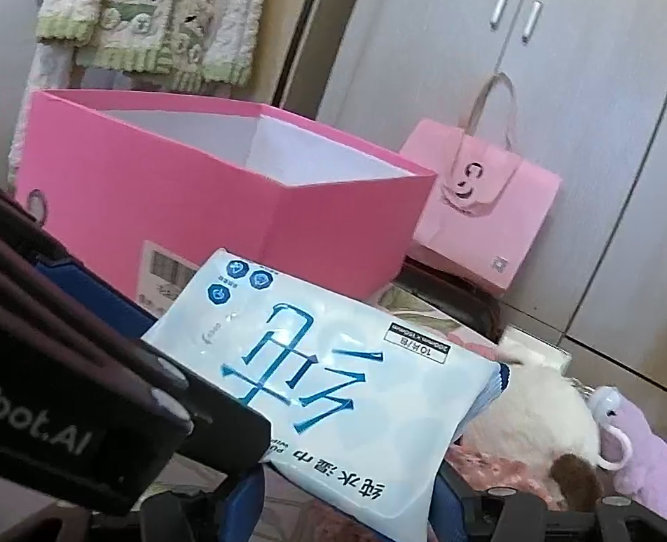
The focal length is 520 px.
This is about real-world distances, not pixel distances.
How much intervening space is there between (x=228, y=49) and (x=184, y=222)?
44.38 inches

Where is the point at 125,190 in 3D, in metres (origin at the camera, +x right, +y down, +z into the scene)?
(-0.109, -0.046, 0.260)

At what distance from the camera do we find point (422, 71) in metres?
1.092

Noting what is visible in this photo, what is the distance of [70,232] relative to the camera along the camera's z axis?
29.0 centimetres

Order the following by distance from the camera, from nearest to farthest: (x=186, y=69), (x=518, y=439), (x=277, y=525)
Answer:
(x=277, y=525) → (x=518, y=439) → (x=186, y=69)

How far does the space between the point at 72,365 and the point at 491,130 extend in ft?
3.648

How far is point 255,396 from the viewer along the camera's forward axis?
0.143 m

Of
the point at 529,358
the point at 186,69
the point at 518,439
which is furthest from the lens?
the point at 186,69

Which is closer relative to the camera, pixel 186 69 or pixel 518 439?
pixel 518 439

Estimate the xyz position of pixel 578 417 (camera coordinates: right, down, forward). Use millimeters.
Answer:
(123, 70, 234)

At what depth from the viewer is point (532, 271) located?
1.083 metres

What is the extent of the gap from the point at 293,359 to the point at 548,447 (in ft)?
0.484

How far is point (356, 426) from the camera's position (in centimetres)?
13.7

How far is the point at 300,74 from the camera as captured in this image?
134.0 centimetres

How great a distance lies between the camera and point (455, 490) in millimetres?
108

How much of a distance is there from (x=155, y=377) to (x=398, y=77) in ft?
3.738

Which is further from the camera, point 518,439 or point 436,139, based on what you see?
point 436,139

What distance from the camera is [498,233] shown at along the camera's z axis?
3.140 feet

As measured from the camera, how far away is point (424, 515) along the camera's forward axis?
0.389 feet

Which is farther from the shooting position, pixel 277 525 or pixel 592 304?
pixel 592 304

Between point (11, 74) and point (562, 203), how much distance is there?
161.9cm

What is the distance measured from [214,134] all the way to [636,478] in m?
0.447

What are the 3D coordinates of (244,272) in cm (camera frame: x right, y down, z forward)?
(-2.9, 0.0, 17.0)
